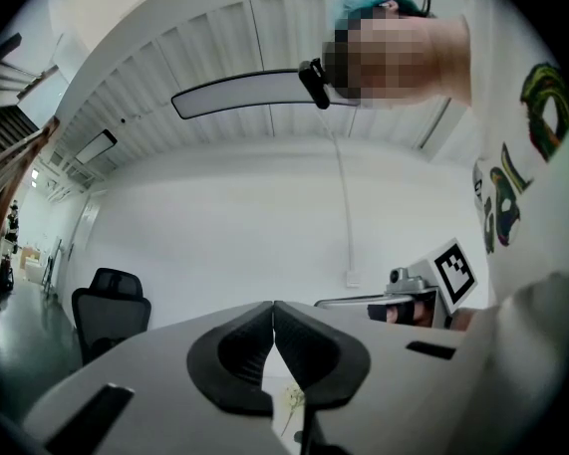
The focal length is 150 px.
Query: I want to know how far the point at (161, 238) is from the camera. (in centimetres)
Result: The camera sees the point at (161, 238) at a depth of 96.9 centimetres.
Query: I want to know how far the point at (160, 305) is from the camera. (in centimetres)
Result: The camera sees the point at (160, 305) at a depth of 77.1 centimetres.
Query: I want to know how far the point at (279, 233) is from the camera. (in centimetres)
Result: The camera sees the point at (279, 233) at a depth of 93.2 centimetres.
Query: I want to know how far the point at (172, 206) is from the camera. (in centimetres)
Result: The camera sees the point at (172, 206) at a depth of 107.9 centimetres.
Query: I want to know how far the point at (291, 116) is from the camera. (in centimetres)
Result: The camera sees the point at (291, 116) at a depth of 113.4 centimetres.
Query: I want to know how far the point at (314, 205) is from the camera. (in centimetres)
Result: The camera sees the point at (314, 205) at a depth of 99.7 centimetres.
